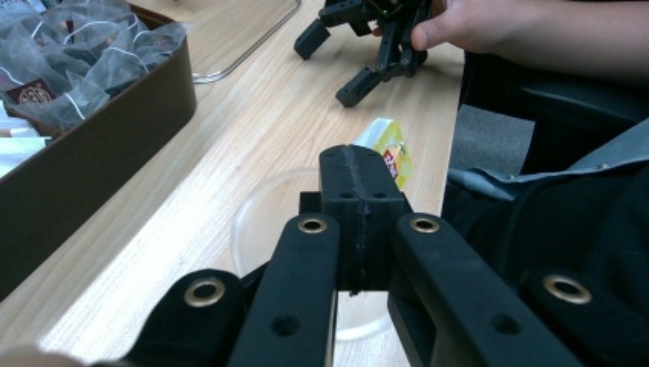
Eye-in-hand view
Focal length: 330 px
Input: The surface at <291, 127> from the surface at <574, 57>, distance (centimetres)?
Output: Roughly 29.2 cm
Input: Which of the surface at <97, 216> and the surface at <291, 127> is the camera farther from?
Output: The surface at <291, 127>
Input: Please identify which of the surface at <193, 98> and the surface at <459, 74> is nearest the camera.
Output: The surface at <193, 98>
